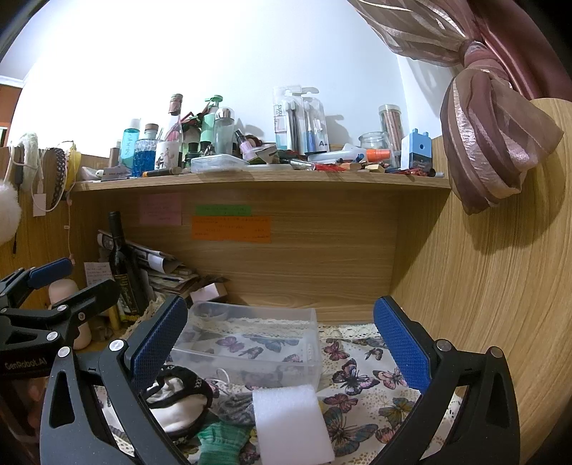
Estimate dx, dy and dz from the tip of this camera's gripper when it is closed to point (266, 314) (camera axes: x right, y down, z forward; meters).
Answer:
(-0.032, 0.126, 0.312)

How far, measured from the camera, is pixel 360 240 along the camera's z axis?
1.693ft

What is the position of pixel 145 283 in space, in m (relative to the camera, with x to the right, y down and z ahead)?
(-0.308, 0.106, 0.427)

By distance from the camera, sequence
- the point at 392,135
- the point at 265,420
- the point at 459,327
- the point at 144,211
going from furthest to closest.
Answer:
the point at 144,211
the point at 392,135
the point at 459,327
the point at 265,420

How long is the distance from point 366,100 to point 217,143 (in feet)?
1.32

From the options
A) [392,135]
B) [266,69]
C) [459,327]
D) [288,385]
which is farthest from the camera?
[266,69]

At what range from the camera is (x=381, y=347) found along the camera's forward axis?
1.245 feet

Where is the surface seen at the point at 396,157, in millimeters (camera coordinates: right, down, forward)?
(239, -163, 389)

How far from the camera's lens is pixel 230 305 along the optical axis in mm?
442

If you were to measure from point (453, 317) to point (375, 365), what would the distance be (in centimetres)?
16.8

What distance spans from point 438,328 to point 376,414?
0.586 feet

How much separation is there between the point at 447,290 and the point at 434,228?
11.8 cm

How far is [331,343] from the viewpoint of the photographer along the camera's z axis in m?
0.42

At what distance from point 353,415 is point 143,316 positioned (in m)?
0.45

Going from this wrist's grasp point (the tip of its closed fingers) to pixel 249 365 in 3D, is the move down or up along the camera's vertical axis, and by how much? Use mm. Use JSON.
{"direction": "down", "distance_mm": 155}

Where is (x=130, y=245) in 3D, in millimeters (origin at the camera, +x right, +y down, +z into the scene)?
(-340, 20, 415)

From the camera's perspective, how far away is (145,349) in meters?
0.06

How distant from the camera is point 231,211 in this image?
0.53 m

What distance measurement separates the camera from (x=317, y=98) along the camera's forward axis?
44.0 centimetres

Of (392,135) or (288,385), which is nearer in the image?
(288,385)

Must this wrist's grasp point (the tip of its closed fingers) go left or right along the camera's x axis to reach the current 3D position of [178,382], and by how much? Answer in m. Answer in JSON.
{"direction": "left", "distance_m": 0.125}

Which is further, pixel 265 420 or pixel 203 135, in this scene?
pixel 203 135

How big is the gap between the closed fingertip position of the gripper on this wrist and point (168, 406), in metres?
0.22

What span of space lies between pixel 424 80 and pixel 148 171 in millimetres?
628

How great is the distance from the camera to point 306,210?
1.689ft

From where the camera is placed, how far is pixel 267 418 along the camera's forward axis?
18.8cm

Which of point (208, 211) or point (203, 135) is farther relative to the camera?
point (208, 211)
